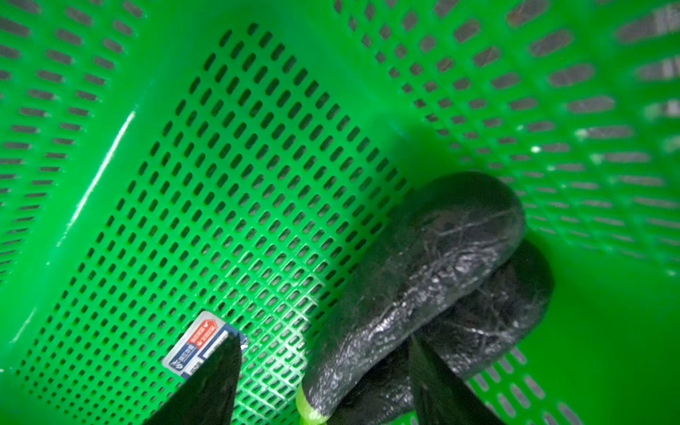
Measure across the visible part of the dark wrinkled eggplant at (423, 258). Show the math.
Real span ~ 11.8 cm
Edges: (310, 358), (506, 185)
Span in the image = sqrt((506 - 310)**2 + (358 - 185)**2) = 261 px
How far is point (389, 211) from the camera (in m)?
0.122
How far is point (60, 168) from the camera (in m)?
0.102
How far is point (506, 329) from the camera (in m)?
0.098
